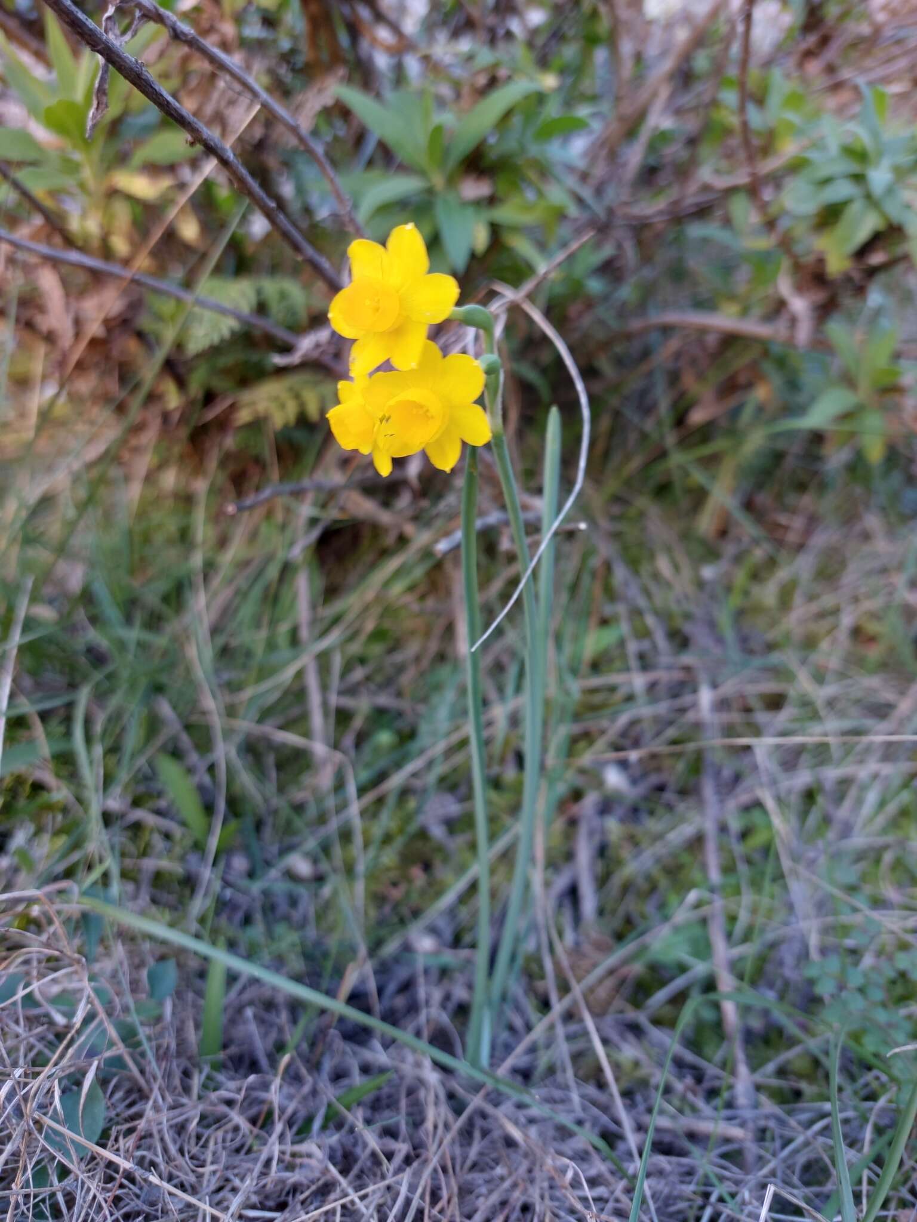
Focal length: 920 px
Judging by the image, how wide do you think the dead branch at (723, 327) is? In cm, please.

0.6

How far away from the viewer does the thin twig at (719, 914) sit? In cm, please.

26.4

In this picture, how far from the camera is the narrow green leaf at (344, 1013)? In cm, please.

19.7

